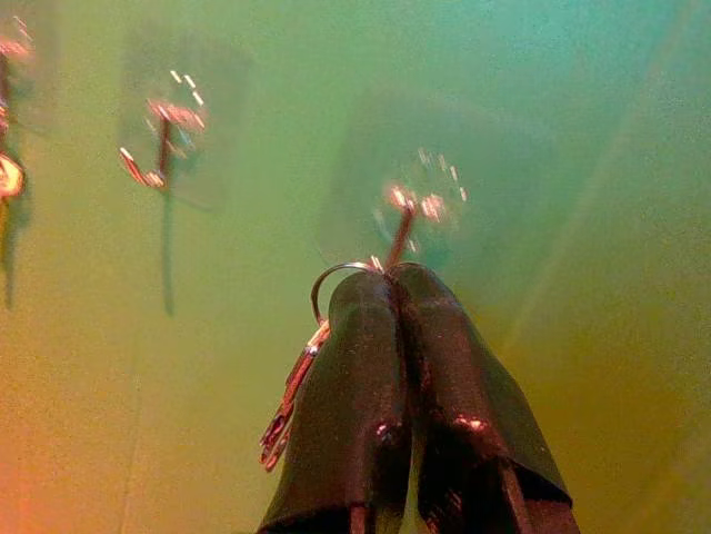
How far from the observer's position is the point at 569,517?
2.37 inches

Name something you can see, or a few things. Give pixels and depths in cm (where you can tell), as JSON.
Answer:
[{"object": "hook", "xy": [406, 218], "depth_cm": 13.9}, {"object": "keys", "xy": [291, 389]}]

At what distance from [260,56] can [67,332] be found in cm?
16.8

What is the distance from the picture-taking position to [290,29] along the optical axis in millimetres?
140

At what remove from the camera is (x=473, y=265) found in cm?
13.4

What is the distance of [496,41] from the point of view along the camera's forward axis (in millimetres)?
118

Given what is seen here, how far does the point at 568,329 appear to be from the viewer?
128 mm

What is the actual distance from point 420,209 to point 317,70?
0.05 m

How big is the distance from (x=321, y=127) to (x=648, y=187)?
0.09 metres

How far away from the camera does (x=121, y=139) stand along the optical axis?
0.18 metres

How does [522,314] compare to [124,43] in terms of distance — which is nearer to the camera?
[522,314]

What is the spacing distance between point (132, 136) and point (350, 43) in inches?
3.76

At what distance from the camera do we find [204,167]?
165mm

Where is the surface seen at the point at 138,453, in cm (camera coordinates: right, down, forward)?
(-10.9, 9.6, 22.5)

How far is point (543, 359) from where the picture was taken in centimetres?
13.3

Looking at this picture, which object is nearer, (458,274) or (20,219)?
(458,274)

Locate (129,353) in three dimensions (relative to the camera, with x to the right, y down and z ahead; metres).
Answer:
(-0.105, 0.042, 0.207)

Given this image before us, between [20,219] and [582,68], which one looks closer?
[582,68]
